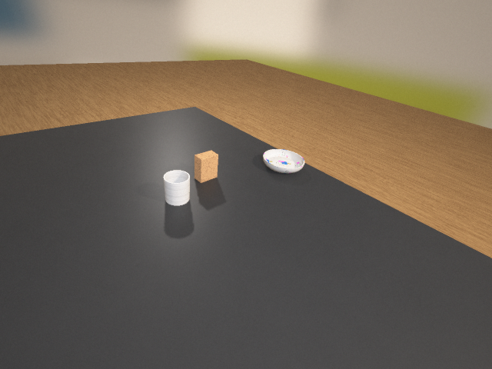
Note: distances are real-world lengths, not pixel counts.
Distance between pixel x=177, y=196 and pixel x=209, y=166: 12.3 cm
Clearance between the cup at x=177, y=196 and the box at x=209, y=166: 5.3 cm
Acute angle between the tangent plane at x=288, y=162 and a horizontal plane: 1 deg
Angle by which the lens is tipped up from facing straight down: 57 deg
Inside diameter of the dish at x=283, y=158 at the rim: 11.2 cm
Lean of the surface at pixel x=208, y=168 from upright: 0 deg
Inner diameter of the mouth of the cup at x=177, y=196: 4.9 cm
